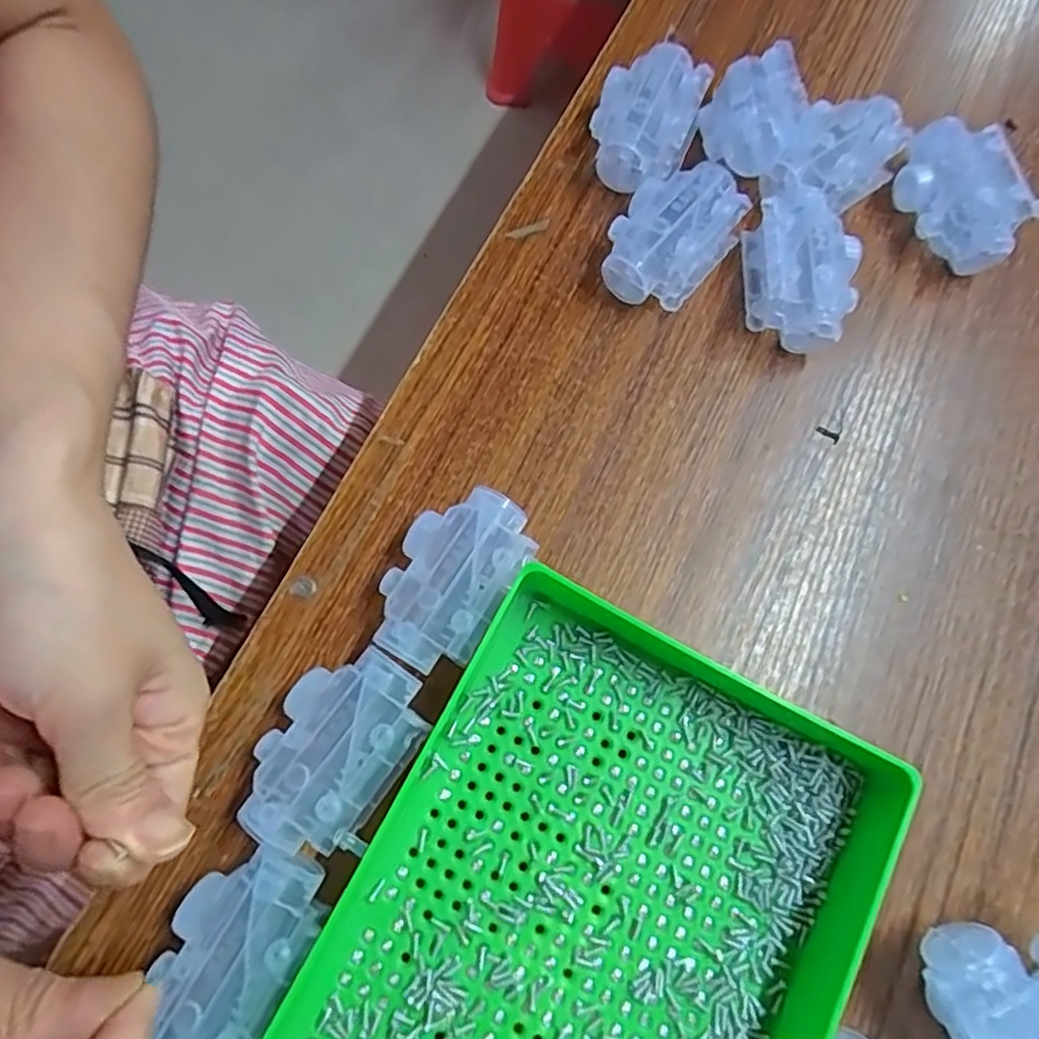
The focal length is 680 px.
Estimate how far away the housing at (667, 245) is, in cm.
29.6
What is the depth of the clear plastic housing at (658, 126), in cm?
31.1
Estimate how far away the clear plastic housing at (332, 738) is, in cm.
23.5
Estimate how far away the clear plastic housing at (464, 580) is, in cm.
25.5
